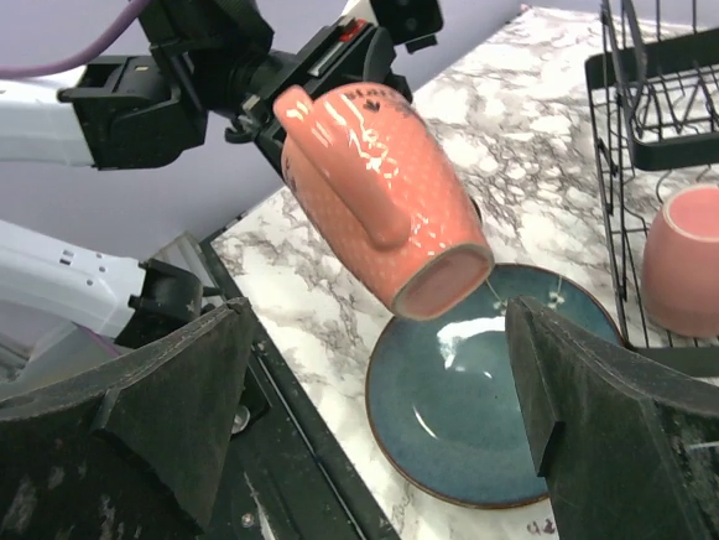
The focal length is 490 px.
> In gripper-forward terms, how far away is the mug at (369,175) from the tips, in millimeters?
The forward offset of the mug at (369,175) from the gripper's fingertips along the tool axis is 44 mm.
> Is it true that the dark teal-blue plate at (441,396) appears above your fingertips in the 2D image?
No.
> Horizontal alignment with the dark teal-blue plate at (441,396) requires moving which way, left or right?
In the photo, the dark teal-blue plate at (441,396) is found to the right of the gripper.
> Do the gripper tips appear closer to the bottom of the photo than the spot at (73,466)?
No.
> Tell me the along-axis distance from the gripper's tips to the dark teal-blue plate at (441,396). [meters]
The dark teal-blue plate at (441,396) lies ahead of the gripper tips, along the gripper axis, by 0.086 m.
